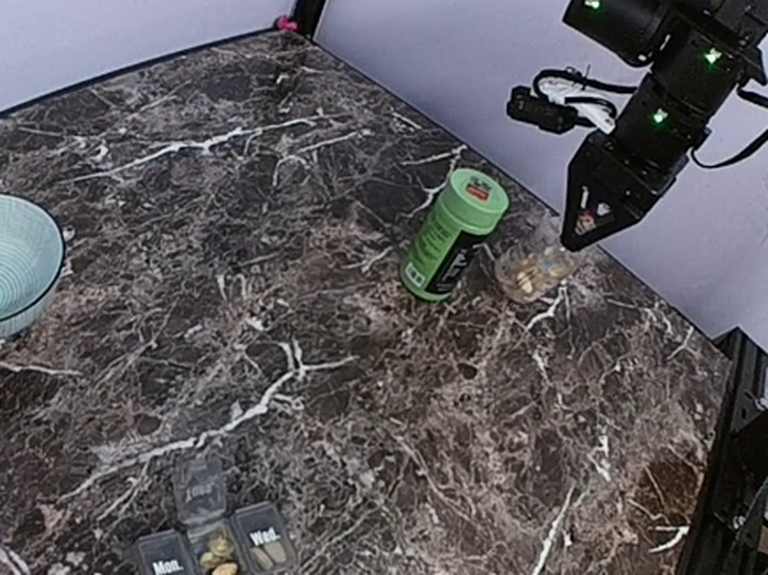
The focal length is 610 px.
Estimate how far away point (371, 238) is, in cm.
53.4
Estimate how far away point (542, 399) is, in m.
0.478
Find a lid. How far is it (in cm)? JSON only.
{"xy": [165, 561], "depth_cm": 28.9}
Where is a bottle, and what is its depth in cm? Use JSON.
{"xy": [466, 210], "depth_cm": 43.5}
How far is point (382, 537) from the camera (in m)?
0.362
